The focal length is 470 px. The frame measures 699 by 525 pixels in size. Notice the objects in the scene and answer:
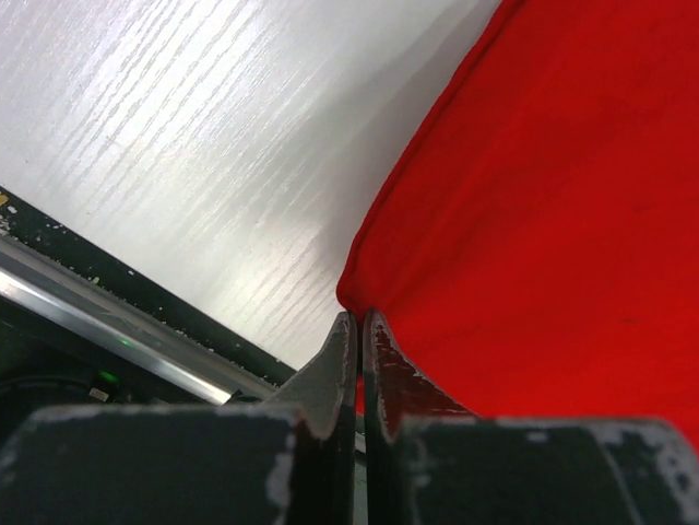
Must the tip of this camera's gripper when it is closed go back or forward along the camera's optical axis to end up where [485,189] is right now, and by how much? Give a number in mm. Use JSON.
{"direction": "forward", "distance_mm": 22}

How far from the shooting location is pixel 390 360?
0.10 m

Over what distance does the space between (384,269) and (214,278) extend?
0.219ft

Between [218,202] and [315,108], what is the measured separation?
0.05 metres

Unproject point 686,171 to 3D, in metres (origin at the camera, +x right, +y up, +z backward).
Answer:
(0.131, 0.035, -0.177)

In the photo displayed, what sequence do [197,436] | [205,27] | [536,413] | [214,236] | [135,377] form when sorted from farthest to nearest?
[536,413]
[135,377]
[214,236]
[205,27]
[197,436]

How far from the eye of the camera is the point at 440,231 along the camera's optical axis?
0.17 metres

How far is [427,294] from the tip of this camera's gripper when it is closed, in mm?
48

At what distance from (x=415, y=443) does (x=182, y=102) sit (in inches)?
5.98

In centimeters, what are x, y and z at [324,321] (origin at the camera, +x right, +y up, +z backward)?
(-1.0, -2.5, -20.2)

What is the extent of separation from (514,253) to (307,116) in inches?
3.73

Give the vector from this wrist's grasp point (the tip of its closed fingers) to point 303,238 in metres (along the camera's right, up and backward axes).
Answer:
(-0.022, 0.028, -0.034)

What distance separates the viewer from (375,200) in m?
0.17

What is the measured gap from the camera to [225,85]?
0.510 feet

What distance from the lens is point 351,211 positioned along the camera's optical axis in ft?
0.59

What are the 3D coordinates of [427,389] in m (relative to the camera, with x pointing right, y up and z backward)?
(0.014, -0.023, -0.086)

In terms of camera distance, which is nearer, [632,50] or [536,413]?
[632,50]

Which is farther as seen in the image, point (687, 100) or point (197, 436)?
point (687, 100)

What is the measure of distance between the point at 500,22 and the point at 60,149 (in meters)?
0.15

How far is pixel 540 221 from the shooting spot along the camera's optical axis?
18.0cm

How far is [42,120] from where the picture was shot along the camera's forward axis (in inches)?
6.12

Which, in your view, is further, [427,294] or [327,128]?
[427,294]

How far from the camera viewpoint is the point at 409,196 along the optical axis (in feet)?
0.56

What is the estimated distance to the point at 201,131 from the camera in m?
0.16

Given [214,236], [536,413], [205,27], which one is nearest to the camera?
[205,27]

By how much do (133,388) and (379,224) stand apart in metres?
0.12

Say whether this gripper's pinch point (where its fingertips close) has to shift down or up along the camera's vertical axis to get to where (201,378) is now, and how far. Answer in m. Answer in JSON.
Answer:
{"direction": "down", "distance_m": 0.031}
